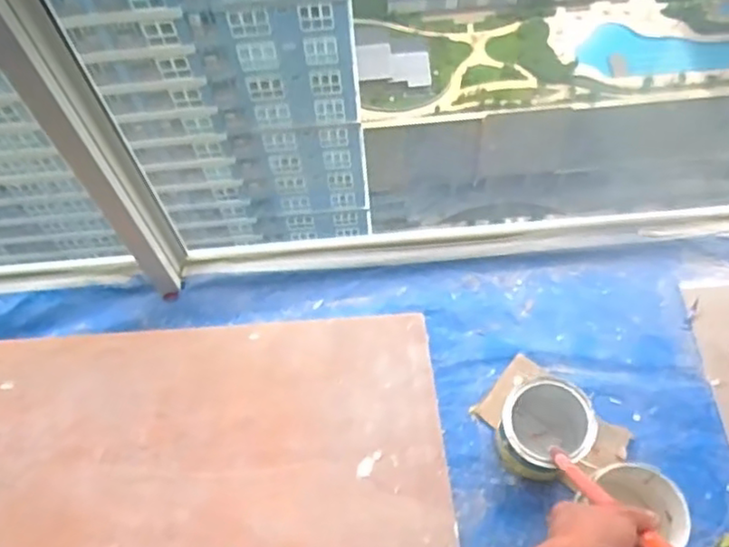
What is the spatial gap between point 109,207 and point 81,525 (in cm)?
61.6

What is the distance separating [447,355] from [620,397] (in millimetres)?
376

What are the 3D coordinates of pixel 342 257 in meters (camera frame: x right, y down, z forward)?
(-0.051, -0.037, 1.584)

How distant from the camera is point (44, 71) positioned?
3.375 feet

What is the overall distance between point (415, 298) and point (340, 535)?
544 mm

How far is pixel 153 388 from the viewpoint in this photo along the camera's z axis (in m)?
1.419

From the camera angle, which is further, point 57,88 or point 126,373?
point 126,373

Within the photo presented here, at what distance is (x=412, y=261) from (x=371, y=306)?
0.479 ft

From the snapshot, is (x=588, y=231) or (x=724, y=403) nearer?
(x=724, y=403)

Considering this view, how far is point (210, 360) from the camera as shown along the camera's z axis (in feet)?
4.724

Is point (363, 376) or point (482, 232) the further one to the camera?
point (482, 232)

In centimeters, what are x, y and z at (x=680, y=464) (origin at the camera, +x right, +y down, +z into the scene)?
(64.1, 38.7, 136.1)

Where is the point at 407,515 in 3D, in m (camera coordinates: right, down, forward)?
(0.085, 0.483, 1.337)

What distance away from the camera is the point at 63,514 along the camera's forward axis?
1.301 metres

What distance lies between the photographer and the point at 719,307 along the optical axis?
1501 mm

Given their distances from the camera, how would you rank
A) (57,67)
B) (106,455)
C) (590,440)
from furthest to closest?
(106,455)
(590,440)
(57,67)

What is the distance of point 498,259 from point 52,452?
1054 mm

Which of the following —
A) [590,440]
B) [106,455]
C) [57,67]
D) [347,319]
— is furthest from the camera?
[347,319]

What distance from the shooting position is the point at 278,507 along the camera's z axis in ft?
4.338

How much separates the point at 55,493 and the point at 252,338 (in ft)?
1.611

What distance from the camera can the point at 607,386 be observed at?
1450 mm

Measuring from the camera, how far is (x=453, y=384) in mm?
1459

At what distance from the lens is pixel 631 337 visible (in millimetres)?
1501
